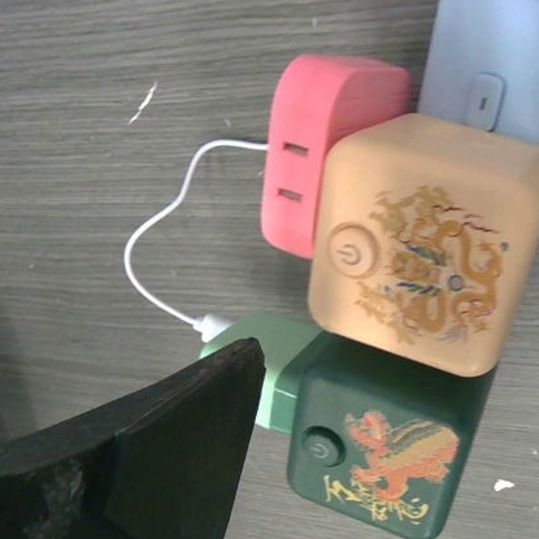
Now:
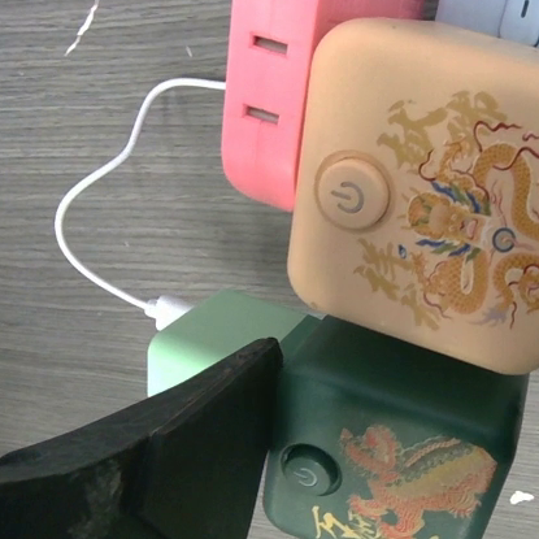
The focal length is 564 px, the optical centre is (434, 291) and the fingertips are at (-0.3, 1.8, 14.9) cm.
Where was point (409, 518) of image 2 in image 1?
[397, 484]
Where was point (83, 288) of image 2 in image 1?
[136, 310]
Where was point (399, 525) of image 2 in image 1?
[389, 489]
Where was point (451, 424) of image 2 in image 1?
[425, 410]
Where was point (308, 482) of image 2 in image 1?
[321, 455]
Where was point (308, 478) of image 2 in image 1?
[321, 452]
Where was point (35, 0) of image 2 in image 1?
[106, 82]
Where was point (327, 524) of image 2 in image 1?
[335, 489]
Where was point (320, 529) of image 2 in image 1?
[330, 494]
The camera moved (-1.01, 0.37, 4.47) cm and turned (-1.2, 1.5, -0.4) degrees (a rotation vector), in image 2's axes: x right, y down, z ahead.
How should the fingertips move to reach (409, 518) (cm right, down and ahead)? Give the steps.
In image 1: (397, 484)
Lens distortion: small
Without the rotation = (397, 484) rotated by (1.2, -1.5, 0.4) degrees = (381, 471)
Shift in y = 471 − 518 = -47 px
Pixels from centre = 471 − 291 = 180 px
Depth = (focal length × move down − pixels from centre × move ahead) ÷ shift = (564 × 0.37 − 180 × 4.47) ÷ (-47) = (208.68 − 804.6) ÷ (-47) = -595.92 ÷ (-47) = 12.7 cm
Right of the camera = (x − centre x) × depth ÷ focal length = (409 − 434) × 12.7 ÷ 564 = -0.6 cm
Down from the camera = (y − centre y) × depth ÷ focal length = (518 − 291) × 12.7 ÷ 564 = 5.1 cm
Offset = (right, down, depth) − fingertips = (-0.6, 5.1, 12.7) − (-0.3, 1.8, 14.9) = (-0.3, 3.3, -2.2) cm
Between the fingers? maybe
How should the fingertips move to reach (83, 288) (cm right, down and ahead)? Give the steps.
In image 1: (136, 310)
Lens distortion: small
Without the rotation = (136, 310) rotated by (1.2, -1.5, 0.4) degrees = (117, 296)
Shift in x = 117 − 83 = 34 px
Pixels from centre = 117 − 434 = -317 px
Depth = (focal length × move right − pixels from centre × move ahead) ÷ shift = (564 × (-1.01) − (-317) × 4.47) ÷ 34 = (-569.64 − (-1416.99)) ÷ 34 = 847.35 ÷ 34 = 24.9 cm
Right of the camera = (x − centre x) × depth ÷ focal length = (83 − 434) × 24.9 ÷ 564 = -15.5 cm
Down from the camera = (y − centre y) × depth ÷ focal length = (288 − 291) × 24.9 ÷ 564 = -0.1 cm
Offset = (right, down, depth) − fingertips = (-15.5, -0.1, 24.9) − (-0.3, 1.8, 14.9) = (-15.2, -1.9, 10.0) cm
Between the fingers? no
